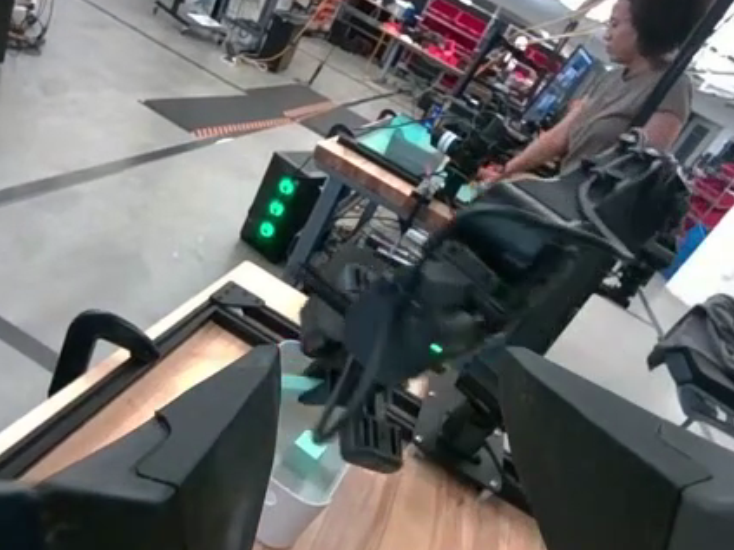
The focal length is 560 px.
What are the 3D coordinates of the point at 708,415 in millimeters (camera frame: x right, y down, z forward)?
(1430, 589, 2378)

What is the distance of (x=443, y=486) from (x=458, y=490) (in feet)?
0.074

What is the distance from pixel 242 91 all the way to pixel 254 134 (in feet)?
2.845

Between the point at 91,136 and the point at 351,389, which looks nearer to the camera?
the point at 351,389

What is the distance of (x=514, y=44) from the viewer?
14.345 feet

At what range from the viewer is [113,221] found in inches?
94.79

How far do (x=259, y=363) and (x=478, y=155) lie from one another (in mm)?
1746

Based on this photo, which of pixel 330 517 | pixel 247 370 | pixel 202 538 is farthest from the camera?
pixel 330 517

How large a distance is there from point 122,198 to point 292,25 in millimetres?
3470

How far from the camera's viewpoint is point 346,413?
44.1 centimetres

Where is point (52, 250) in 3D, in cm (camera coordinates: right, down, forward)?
(-118.3, -9.1, 206.8)

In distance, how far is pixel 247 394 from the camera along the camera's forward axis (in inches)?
3.20

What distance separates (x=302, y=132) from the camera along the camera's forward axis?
14.704ft

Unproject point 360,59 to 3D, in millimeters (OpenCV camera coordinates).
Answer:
(-76, -2210, 5779)

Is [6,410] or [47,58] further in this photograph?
[47,58]

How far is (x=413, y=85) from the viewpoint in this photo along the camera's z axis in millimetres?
5553

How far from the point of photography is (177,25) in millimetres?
5345

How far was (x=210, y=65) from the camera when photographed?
16.384 ft

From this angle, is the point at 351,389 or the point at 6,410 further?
the point at 6,410

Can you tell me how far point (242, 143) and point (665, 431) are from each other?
3940 millimetres

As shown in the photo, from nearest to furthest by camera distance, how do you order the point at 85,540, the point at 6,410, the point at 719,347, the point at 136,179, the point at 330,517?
the point at 85,540 → the point at 330,517 → the point at 6,410 → the point at 719,347 → the point at 136,179

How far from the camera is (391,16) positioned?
5.317 metres

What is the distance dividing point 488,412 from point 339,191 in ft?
4.153
